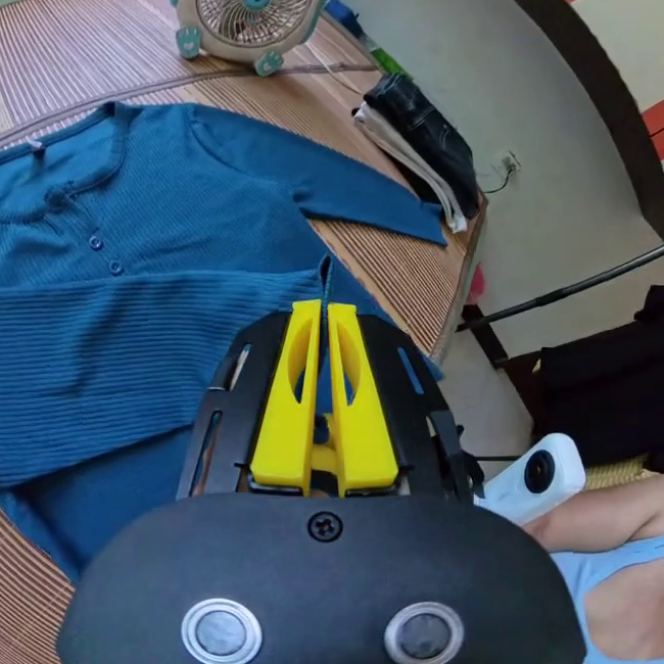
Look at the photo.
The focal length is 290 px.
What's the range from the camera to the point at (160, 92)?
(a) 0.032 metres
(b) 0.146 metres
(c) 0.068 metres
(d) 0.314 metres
(d) 0.314 metres
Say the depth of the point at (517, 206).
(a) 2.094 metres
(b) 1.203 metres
(b) 1.203 metres
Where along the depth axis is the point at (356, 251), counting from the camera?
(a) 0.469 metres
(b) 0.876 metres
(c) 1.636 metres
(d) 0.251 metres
(a) 0.469 metres
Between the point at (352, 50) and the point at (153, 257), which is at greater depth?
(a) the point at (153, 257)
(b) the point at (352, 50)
(b) the point at (352, 50)
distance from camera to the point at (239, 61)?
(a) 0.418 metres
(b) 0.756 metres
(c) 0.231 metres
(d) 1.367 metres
(a) 0.418 metres
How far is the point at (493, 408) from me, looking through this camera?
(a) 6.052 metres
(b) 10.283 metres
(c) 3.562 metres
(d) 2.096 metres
(d) 2.096 metres
